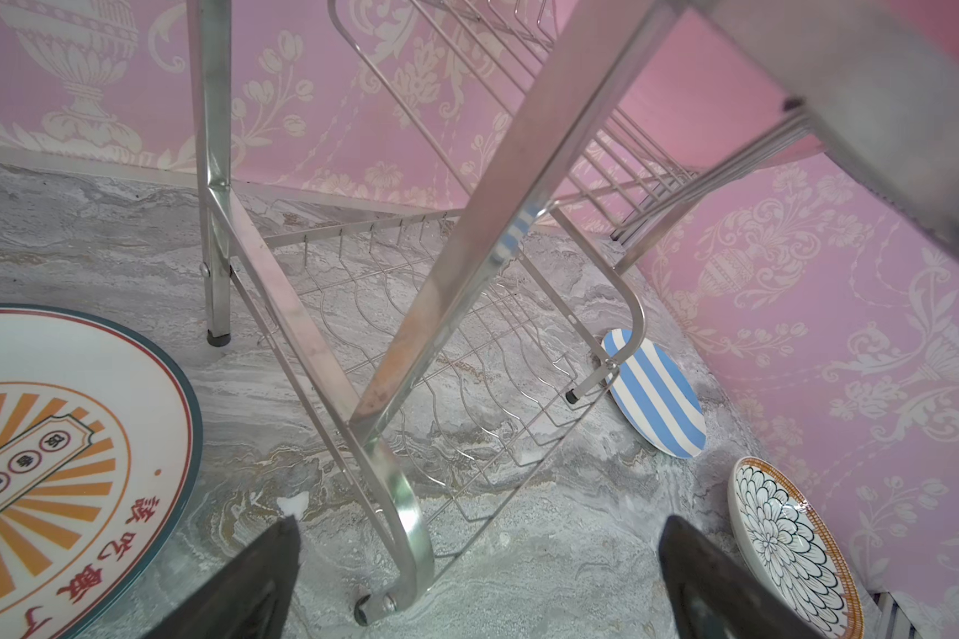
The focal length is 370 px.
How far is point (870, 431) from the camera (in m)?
0.592
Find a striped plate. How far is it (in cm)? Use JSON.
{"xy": [651, 389], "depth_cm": 57.2}
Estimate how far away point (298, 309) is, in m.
0.185
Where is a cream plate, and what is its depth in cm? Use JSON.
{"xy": [77, 412], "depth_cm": 23.5}
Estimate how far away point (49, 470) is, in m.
0.215
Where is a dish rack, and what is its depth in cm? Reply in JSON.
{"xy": [434, 304], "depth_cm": 10.4}
